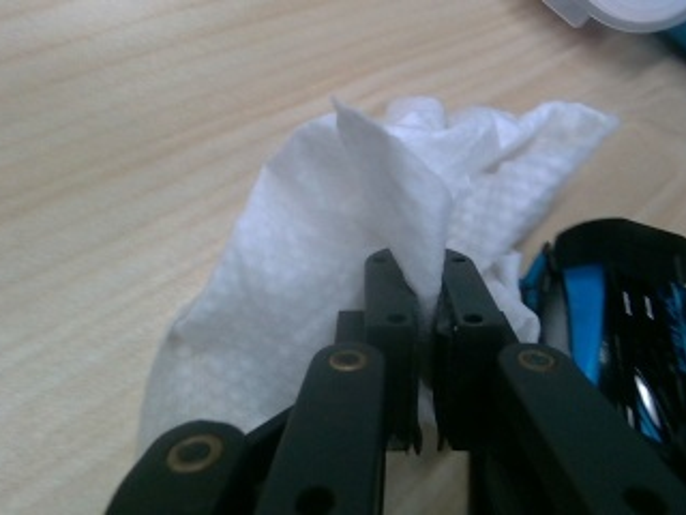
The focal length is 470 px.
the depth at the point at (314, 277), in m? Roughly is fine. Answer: About 0.10 m.
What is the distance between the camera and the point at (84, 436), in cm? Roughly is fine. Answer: Estimated at 9 cm.
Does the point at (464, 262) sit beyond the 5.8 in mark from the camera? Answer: No.
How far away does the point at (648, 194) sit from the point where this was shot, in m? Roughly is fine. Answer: The camera is 0.16 m from the point at (648, 194).
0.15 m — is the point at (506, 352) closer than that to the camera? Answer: Yes.
